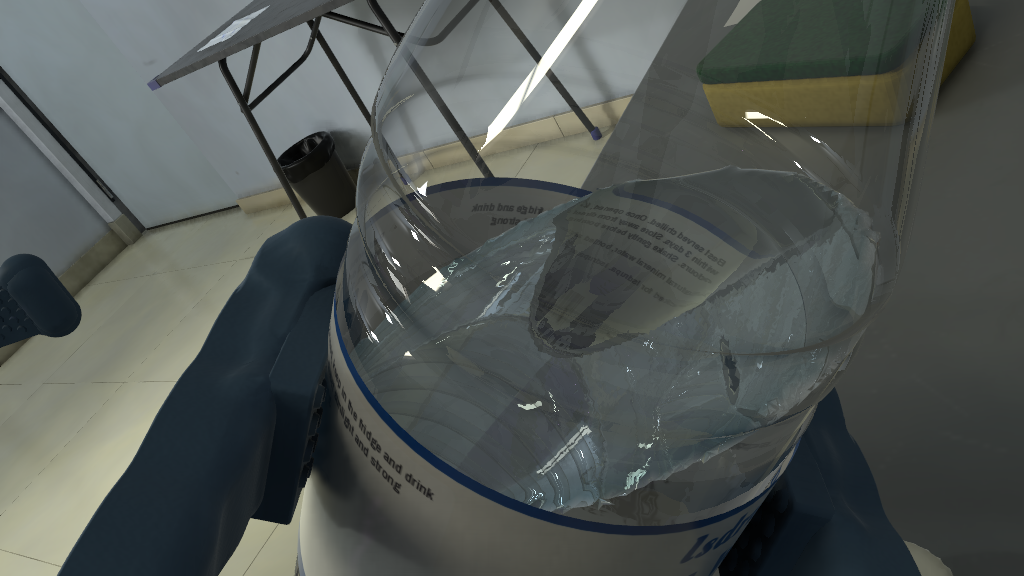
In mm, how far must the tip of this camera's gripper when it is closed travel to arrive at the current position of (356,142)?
2856

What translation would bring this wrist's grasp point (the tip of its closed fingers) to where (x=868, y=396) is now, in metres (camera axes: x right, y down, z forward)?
(0.095, 0.019, 0.098)

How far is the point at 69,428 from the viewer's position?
8.623 feet

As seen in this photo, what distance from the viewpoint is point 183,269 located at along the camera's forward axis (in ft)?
10.80

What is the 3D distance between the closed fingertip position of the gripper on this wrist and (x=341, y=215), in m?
2.81

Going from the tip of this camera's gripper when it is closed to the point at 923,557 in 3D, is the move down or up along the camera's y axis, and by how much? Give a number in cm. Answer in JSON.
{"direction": "down", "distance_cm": 4.6}

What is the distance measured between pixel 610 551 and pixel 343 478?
34mm

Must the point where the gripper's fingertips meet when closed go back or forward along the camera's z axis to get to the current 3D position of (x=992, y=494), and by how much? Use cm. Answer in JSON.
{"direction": "forward", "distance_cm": 6.0}

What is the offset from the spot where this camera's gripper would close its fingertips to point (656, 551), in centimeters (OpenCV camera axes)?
(1.1, 1.6, -4.8)

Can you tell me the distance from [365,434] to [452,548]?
0.02m

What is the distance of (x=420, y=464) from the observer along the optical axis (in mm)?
86

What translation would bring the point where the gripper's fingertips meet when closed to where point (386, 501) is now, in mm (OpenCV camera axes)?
(-18, 12, -42)

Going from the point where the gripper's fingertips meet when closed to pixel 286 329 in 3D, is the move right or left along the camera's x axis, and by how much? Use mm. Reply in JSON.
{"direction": "left", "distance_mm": 33}

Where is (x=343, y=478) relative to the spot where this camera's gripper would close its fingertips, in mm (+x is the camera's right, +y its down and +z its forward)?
(-24, 11, -36)

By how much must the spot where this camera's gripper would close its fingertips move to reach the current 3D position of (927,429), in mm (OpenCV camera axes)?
(104, 25, 82)

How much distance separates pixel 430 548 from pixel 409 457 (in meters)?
0.01

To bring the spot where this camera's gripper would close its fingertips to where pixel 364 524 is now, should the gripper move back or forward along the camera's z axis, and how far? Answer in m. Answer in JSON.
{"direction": "back", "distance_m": 0.037}

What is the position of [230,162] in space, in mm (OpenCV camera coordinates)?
(-1100, -490, 3262)

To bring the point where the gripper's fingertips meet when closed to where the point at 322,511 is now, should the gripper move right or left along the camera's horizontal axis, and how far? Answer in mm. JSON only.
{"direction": "left", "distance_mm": 29}

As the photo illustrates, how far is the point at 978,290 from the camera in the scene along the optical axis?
0.24 meters
